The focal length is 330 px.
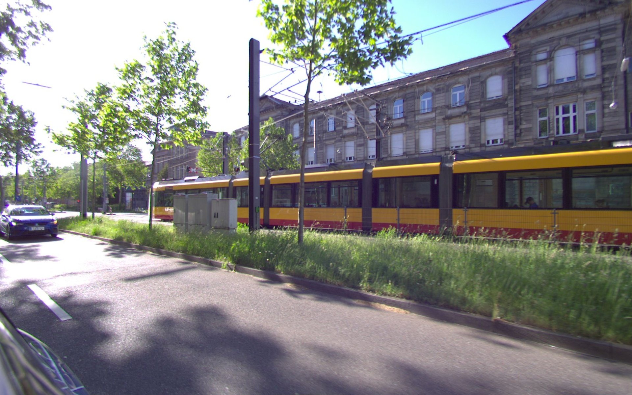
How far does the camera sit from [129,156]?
225 feet

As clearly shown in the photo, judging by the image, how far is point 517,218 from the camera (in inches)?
431

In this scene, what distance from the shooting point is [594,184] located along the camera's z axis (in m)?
9.82

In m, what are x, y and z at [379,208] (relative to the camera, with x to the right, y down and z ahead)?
(2.96, 0.49, 14.22)

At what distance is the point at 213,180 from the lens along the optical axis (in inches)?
878

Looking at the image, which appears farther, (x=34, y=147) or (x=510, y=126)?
(x=34, y=147)

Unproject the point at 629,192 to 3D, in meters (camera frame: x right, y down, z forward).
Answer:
(9.01, -0.10, 9.28)

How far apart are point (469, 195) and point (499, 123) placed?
25.2 metres

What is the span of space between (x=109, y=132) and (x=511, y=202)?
67.2 ft

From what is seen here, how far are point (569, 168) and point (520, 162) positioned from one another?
258cm

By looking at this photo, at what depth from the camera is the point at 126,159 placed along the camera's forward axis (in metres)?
71.3

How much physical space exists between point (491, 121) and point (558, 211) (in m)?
26.2

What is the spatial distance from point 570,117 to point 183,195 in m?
38.7

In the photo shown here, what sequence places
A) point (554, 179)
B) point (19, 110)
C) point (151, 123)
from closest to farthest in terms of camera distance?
point (554, 179) → point (151, 123) → point (19, 110)

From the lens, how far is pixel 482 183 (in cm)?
1158

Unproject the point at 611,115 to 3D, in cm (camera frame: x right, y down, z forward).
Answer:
(2379, -627, 2602)

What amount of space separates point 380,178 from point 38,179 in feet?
297

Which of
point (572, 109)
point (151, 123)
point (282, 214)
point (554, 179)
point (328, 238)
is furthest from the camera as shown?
point (572, 109)

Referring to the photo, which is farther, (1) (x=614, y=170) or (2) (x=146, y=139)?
(2) (x=146, y=139)

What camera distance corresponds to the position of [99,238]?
12.0m

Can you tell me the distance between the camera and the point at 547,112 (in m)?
29.1

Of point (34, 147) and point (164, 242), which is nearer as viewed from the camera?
point (164, 242)

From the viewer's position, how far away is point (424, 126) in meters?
37.5
